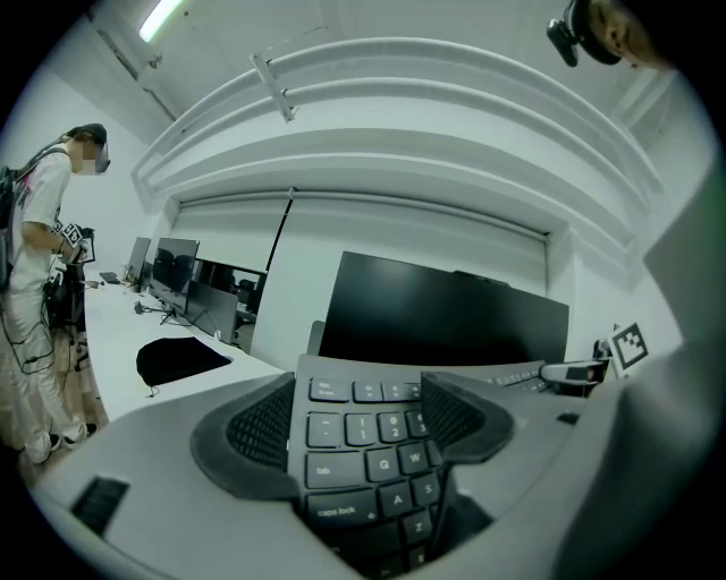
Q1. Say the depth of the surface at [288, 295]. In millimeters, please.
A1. 975

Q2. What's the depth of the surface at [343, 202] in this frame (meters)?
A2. 1.020

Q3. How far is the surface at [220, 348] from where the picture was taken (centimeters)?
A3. 62.6

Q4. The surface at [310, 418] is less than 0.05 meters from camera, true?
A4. no

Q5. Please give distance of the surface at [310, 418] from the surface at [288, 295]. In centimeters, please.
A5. 99.7

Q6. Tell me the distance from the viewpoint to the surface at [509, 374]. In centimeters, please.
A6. 12.0

